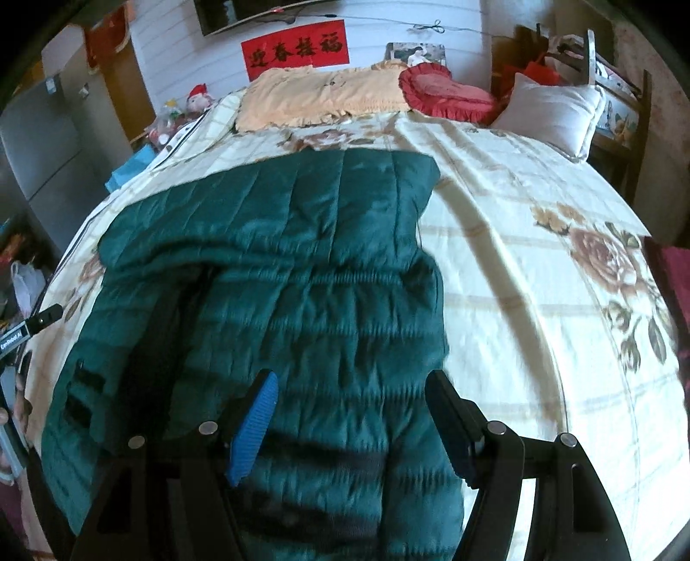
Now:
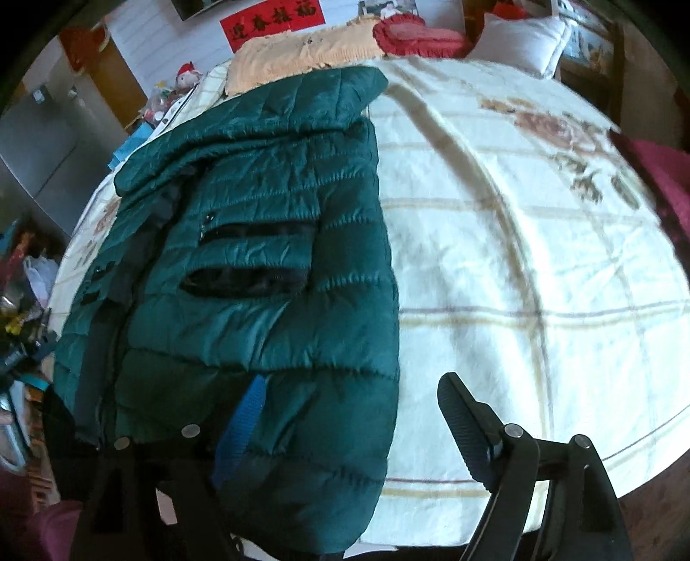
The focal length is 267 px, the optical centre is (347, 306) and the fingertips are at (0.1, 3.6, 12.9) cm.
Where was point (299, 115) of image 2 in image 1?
[346, 244]
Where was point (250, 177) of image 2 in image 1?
[279, 334]
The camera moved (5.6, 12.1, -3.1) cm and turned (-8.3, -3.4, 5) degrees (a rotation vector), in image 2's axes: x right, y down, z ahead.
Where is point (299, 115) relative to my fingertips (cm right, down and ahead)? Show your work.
Match in image 1: (346, 244)
Lens distortion: too large to triangulate
Depth ≈ 22.5 cm
Right of the camera ≈ -5.2 cm
Down from the camera ≈ -20.1 cm
Offset = (right, down, depth) - fingertips = (-5.2, -20.1, 22.5) - (0.1, 3.6, 12.9) = (-5.3, -23.7, 9.6) cm
Between the fingers? no
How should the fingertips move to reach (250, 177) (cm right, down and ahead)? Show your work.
Match in image 1: (279, 334)
Lens distortion: too large to triangulate
Depth ≈ 21.9 cm
Right of the camera ≈ -9.2 cm
Down from the camera ≈ -12.3 cm
Offset = (right, down, depth) - fingertips = (-9.2, -12.3, 21.9) - (0.1, 3.6, 12.9) = (-9.3, -15.9, 9.0) cm
Between the fingers? no
